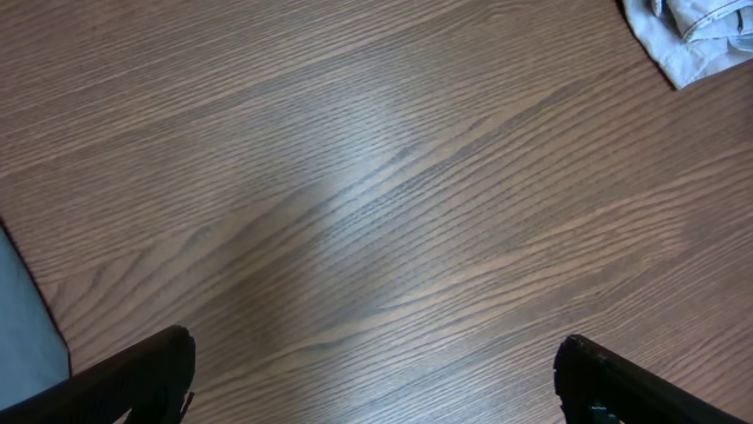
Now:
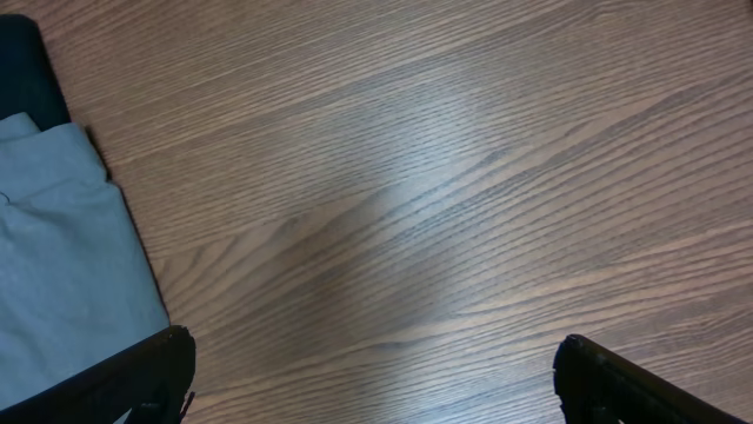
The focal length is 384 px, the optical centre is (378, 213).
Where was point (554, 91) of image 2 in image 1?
[457, 87]
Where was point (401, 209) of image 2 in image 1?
[318, 209]
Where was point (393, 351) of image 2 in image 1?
[319, 353]
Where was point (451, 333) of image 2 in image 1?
[376, 328]
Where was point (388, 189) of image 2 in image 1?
[303, 190]
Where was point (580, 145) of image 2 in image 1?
[484, 138]
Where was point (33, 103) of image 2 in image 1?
out of view
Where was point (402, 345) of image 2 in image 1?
[328, 346]
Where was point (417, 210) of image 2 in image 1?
[333, 209]
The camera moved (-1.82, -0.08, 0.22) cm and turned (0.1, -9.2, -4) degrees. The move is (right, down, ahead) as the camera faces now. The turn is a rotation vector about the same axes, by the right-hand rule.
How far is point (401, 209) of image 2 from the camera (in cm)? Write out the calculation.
In image 1: (318, 209)
Lens distortion: small
Without the rotation = (318, 209) rotated by (-0.1, 9.2, 4) degrees = (380, 208)
Disparity in x = 380 - 401 = -21 px
Pixels from centre = 380 - 378 = 2 px
Depth = (focal length * move right - pixels from centre * move ahead) / disparity = (384 * (-1.82) - 2 * 0.22) / (-21) = (-698.88 - 0.44) / (-21) = -699.32 / (-21) = 33.3 cm
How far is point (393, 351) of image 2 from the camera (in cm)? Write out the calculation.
In image 1: (319, 353)
Lens distortion: small
Without the rotation = (319, 353) rotated by (-0.1, 9.2, 4) degrees = (372, 350)
Disparity in x = 372 - 393 = -21 px
Pixels from centre = 372 - 378 = -6 px
Depth = (focal length * move right - pixels from centre * move ahead) / disparity = (384 * (-1.82) - (-6) * 0.22) / (-21) = (-698.88 - (-1.32)) / (-21) = -697.56 / (-21) = 33.2 cm
